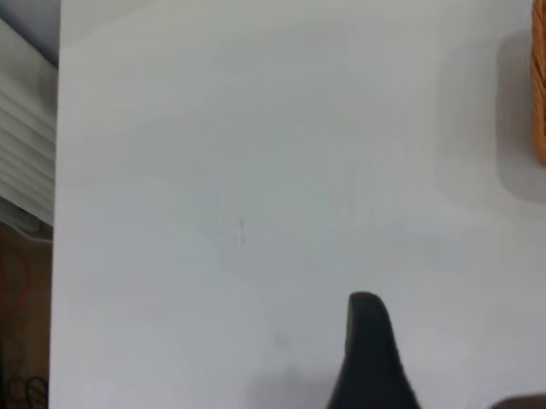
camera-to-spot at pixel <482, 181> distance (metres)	0.544
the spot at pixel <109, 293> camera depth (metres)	0.560
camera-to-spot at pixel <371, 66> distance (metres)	0.592
